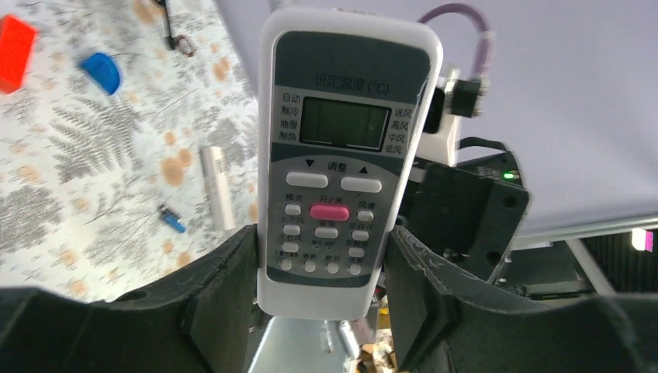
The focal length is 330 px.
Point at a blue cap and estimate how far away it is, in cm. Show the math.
Pixel: (99, 65)
Opposite edges: (95, 80), (113, 62)
Apparent span = sqrt((113 - 95)**2 + (80 - 62)**2) = 25 px
Real span ~ 3.4 cm
Depth = focal length * real span / apparent span = 330 * 3.4 / 25 = 44.9 cm
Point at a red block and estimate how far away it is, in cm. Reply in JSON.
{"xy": [17, 31], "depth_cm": 34.3}
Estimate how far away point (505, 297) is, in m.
0.07
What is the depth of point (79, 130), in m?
0.40
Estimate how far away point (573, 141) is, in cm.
75.8
